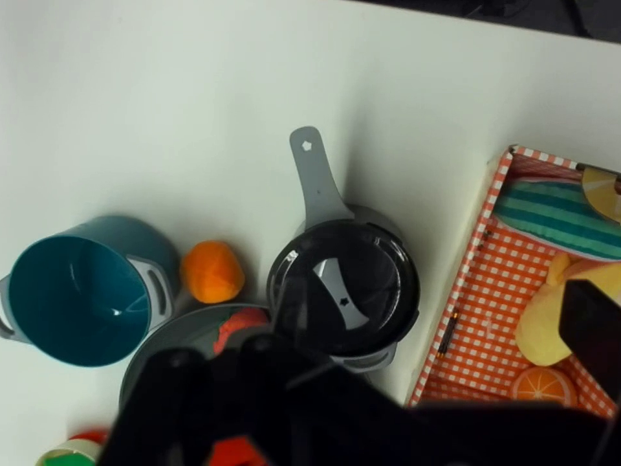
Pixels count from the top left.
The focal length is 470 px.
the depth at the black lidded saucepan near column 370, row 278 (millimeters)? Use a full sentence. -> In camera coordinates, the black lidded saucepan near column 370, row 278 has a depth of 349 mm.
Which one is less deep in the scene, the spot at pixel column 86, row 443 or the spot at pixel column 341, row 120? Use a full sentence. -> Between the spot at pixel column 86, row 443 and the spot at pixel column 341, row 120, the one closer to the camera is the spot at pixel column 341, row 120.
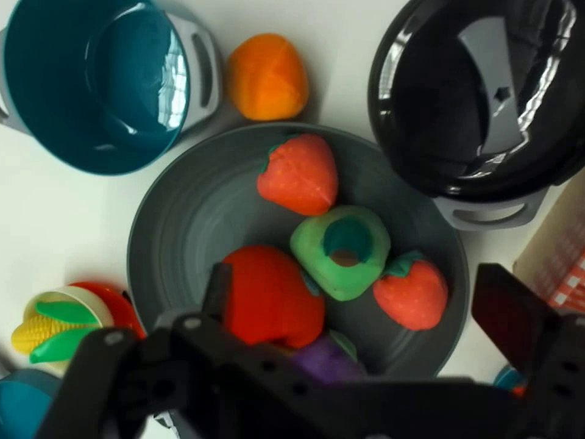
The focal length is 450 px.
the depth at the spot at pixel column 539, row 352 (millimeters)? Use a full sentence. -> In camera coordinates, the spot at pixel column 539, row 352 has a depth of 101 mm.
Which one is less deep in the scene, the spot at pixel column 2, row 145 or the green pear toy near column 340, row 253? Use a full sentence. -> Between the spot at pixel column 2, row 145 and the green pear toy near column 340, row 253, the one closer to the camera is the green pear toy near column 340, row 253.
